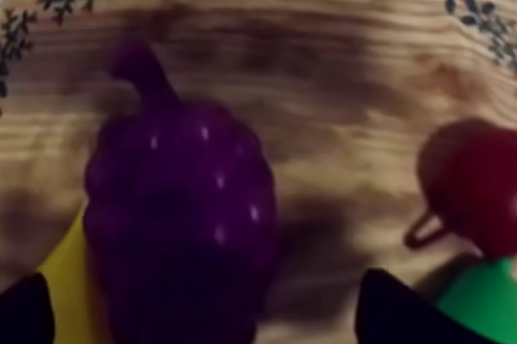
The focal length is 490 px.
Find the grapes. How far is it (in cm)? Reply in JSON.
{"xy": [179, 232], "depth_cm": 13.9}
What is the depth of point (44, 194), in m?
0.19
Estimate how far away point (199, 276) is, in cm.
14.1
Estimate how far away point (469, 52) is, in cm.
17.3
